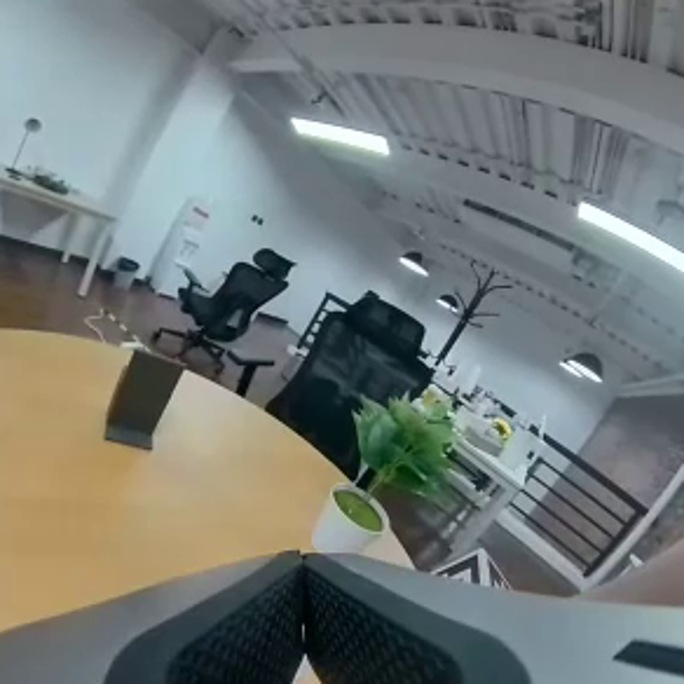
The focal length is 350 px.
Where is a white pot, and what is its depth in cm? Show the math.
Pixel: (336, 535)
Edge pixels: (321, 510), (375, 538)
Span in the image = √((375 − 321)² + (538 − 510)²) = 61 px
Real span ≈ 9.5 cm
Depth = focal length × real span ÷ span in the image = 350 × 9.5 ÷ 61 = 54.5 cm
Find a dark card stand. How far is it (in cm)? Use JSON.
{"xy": [148, 380], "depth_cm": 52.5}
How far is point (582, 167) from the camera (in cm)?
224.9
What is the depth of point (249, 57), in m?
2.827
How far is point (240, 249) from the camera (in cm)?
494.4
